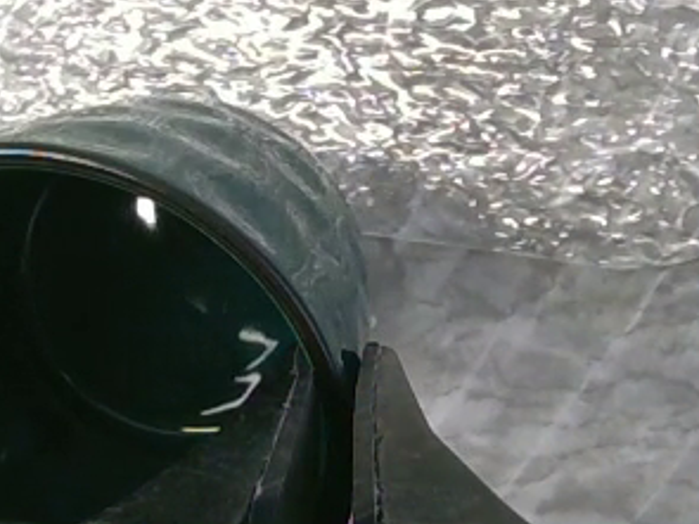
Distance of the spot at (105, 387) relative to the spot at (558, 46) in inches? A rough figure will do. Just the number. 6
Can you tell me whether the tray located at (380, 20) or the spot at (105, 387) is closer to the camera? spot at (105, 387)
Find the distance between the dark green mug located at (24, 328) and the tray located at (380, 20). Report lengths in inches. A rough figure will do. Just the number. 6
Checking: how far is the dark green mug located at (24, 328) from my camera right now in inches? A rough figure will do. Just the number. 7
